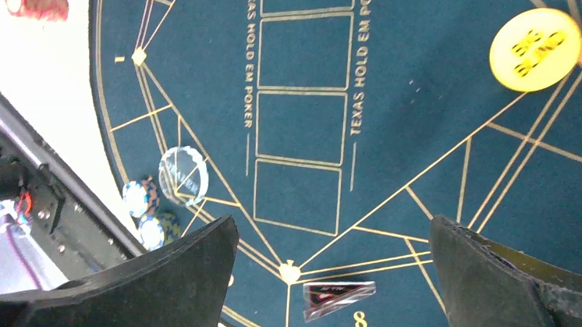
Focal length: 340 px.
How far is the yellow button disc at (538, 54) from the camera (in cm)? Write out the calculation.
Real span ≈ 5.2 cm
Endpoints: (511, 18), (559, 81)
Span in the image = √((559 - 511)² + (81 - 18)²) = 79 px
Distance from the camera = focal length × real span / span in the image = 340 × 5.2 / 79 = 22.4 cm
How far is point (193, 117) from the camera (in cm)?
34.9
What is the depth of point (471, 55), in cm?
23.6
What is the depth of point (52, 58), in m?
0.442
